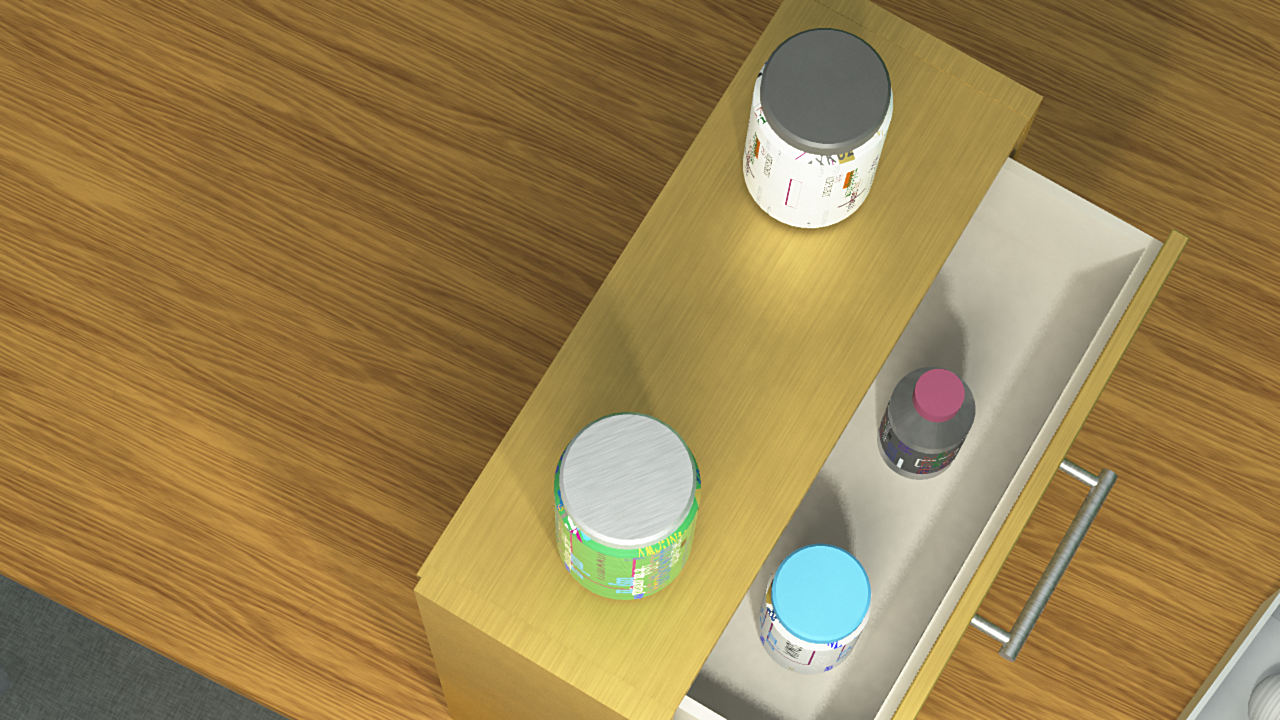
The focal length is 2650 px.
What's the distance from my viewpoint to the point at 1269,684?
A. 3.43 m
B. 1.92 m
B
What's the distance from my viewpoint to the bottle seen at 925,423?
A. 1.61 m
B. 0.76 m
C. 3.42 m
A
What's the distance from my viewpoint to the jar seen at 626,505?
A. 1.40 m
B. 0.72 m
A
What's the distance from my viewpoint to the point at 1008,565?
A. 0.67 m
B. 3.43 m
C. 1.99 m
D. 1.16 m
C
What's the distance from my viewpoint to the point at 871,539?
A. 1.11 m
B. 1.68 m
B
